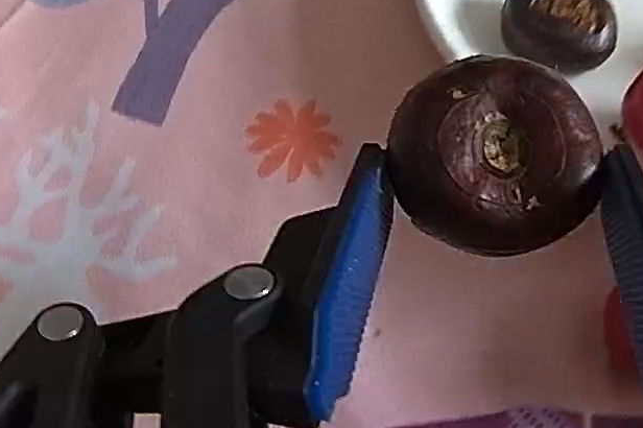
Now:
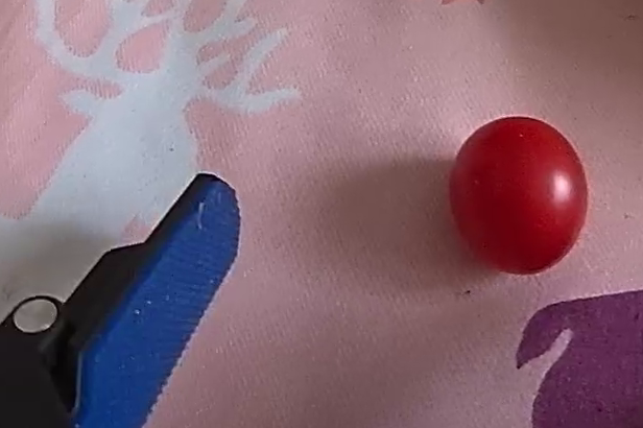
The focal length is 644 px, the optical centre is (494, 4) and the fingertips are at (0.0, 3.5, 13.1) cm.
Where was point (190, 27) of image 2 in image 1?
[85, 202]
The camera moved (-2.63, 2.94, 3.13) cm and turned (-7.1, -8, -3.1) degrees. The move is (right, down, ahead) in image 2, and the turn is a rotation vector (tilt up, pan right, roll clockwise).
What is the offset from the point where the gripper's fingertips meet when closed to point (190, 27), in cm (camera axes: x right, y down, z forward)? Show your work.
In image 1: (85, 202)
Lens distortion: too large to triangulate
Depth by eye ≈ 16.6 cm
Right of the camera ≈ -8.5 cm
Down from the camera ≈ 0.6 cm
Offset = (right, down, depth) - fingertips = (-8.5, 0.6, 16.6) - (0.0, 3.5, 13.1) = (-8.5, -2.9, 3.5) cm
Is that point where the fingertips would close? no
